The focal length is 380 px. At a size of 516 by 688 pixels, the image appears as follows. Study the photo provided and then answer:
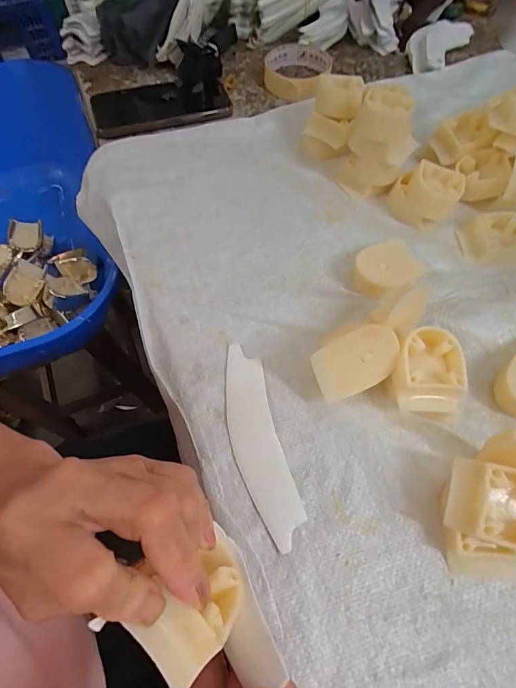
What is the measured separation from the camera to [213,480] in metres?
0.272

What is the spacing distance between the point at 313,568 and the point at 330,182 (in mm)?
384

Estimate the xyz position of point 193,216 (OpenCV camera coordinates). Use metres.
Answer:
(-0.066, -0.129, 0.389)

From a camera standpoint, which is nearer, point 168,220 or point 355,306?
point 355,306

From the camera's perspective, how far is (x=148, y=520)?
13.1 centimetres

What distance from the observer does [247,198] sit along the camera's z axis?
1.344ft

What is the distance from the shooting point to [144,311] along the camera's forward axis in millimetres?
344

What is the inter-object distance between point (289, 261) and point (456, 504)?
244 millimetres

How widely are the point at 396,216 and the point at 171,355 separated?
0.885 feet

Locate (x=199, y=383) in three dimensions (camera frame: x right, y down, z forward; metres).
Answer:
(-0.048, 0.032, 0.307)

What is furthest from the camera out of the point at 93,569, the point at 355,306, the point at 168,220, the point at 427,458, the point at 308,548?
the point at 168,220

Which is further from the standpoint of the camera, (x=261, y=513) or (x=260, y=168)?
(x=260, y=168)

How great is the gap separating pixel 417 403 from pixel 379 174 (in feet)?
0.796

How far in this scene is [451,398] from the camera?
280mm

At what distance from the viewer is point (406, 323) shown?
1.006ft

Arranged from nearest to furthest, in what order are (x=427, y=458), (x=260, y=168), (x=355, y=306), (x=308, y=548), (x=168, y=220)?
(x=308, y=548), (x=427, y=458), (x=355, y=306), (x=168, y=220), (x=260, y=168)

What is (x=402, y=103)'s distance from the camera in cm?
38.5

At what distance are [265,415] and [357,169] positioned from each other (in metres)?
0.283

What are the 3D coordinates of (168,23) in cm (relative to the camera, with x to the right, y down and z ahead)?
(-12.3, -43.3, 53.5)

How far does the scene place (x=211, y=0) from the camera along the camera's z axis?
0.558 metres

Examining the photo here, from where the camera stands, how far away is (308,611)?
0.233 m

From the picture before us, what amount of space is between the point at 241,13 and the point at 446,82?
0.308 m

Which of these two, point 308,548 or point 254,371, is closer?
point 308,548
